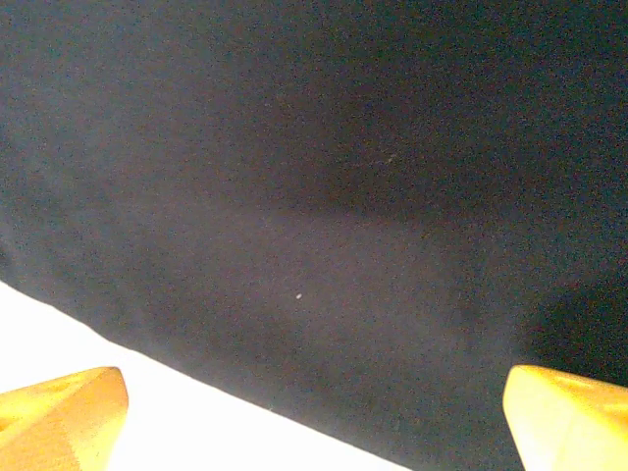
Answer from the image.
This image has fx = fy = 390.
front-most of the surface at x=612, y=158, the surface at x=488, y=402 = surface at x=612, y=158
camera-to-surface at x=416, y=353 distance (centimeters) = 11.9
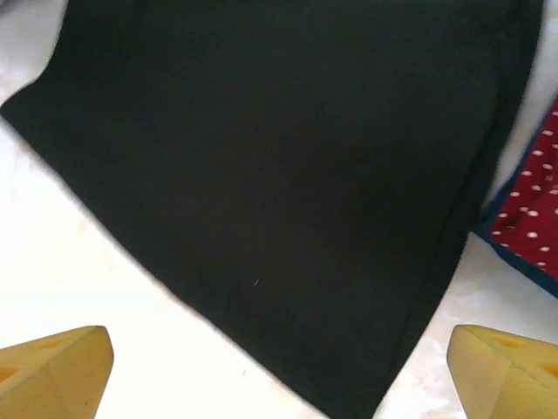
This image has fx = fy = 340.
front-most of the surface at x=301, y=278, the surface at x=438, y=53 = surface at x=301, y=278
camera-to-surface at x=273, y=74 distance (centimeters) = 31.3
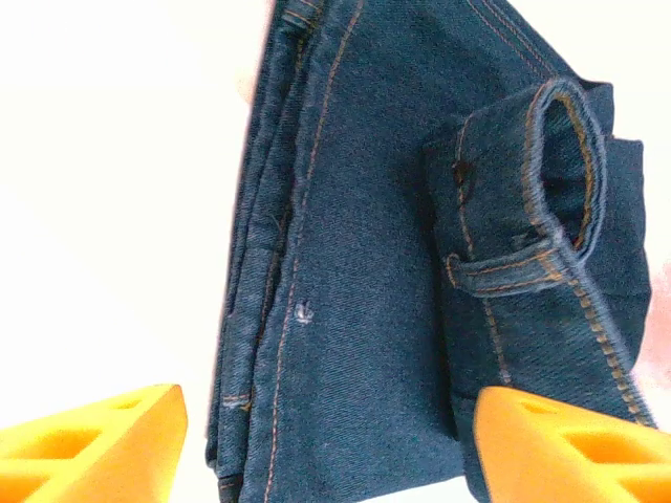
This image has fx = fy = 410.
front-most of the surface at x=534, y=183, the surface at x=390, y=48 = surface at x=534, y=183
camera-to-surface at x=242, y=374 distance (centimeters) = 16.7
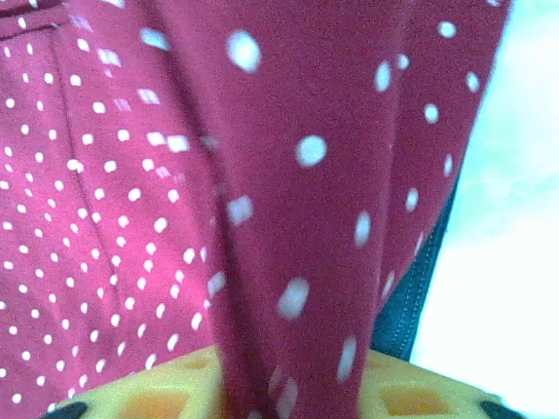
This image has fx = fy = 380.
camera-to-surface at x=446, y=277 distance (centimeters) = 19.7
